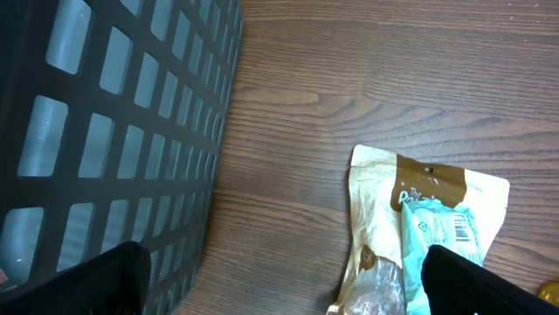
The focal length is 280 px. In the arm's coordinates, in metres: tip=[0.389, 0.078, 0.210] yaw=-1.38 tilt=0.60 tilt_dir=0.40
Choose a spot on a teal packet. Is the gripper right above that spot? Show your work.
Teal packet: at (438, 224)
Going straight down, the gripper lands at: (307, 214)
Gap right in the image: about 0.117 m
Gap up in the image: about -0.003 m
Image right, in the arm's axes = (cos(yaw), sin(yaw)) = (cos(-1.38), sin(-1.38)) = (0.190, -0.982)
Image up, in the arm's axes = (-sin(yaw), cos(yaw)) = (0.982, 0.190)
Move = gap right * image right + gap up * image up = 0.117 * (0.190, -0.982) + (-0.003) * (0.982, 0.190) = (0.019, -0.115) m
Goal = tip + move = (0.389, 0.078) + (0.019, -0.115) = (0.408, -0.037) m
Distance to move = sqrt(0.019^2 + (-0.115)^2) = 0.117 m
Lined up (within 0.02 m)? 0.117 >= 0.02, so no
